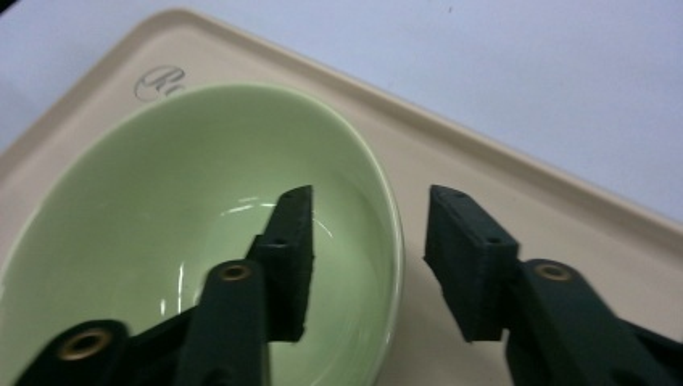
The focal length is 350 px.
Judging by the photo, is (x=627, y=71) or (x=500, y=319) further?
(x=627, y=71)

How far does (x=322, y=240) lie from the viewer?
0.152 meters

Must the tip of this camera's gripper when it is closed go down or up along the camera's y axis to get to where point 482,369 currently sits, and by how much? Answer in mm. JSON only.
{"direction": "down", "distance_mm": 54}

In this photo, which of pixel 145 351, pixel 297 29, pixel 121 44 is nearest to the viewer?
pixel 145 351

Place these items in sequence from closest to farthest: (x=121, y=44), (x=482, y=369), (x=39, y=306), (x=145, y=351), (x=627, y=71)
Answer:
(x=145, y=351) < (x=39, y=306) < (x=482, y=369) < (x=627, y=71) < (x=121, y=44)

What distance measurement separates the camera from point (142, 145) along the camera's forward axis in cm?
10.7

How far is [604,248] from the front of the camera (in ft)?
0.409

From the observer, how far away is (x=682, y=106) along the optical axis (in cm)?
14.0

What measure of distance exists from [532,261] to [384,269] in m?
0.066

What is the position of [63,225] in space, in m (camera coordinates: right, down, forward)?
(-0.097, 0.012, 0.121)

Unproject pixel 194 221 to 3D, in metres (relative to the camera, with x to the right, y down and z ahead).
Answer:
(-0.063, 0.012, 0.150)

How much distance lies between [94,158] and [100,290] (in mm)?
47

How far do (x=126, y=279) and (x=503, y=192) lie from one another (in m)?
0.148

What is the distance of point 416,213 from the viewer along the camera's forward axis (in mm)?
147

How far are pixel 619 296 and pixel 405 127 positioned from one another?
0.103 metres

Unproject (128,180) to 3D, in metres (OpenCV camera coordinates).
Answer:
(-0.081, -0.004, 0.132)

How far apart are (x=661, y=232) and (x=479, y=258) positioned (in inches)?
3.62

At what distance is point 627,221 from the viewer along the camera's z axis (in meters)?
0.122

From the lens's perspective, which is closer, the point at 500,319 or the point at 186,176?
the point at 500,319

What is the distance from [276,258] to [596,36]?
0.600ft

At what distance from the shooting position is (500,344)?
0.121 m

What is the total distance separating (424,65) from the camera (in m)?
0.180

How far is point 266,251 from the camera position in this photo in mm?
71

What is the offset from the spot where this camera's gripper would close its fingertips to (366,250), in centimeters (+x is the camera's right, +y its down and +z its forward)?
(0.2, 1.7, 3.1)

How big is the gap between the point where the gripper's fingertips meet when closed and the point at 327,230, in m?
0.045

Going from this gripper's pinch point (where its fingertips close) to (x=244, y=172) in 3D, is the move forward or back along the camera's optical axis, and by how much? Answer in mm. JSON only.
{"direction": "forward", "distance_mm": 31}

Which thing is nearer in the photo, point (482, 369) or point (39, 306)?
point (39, 306)
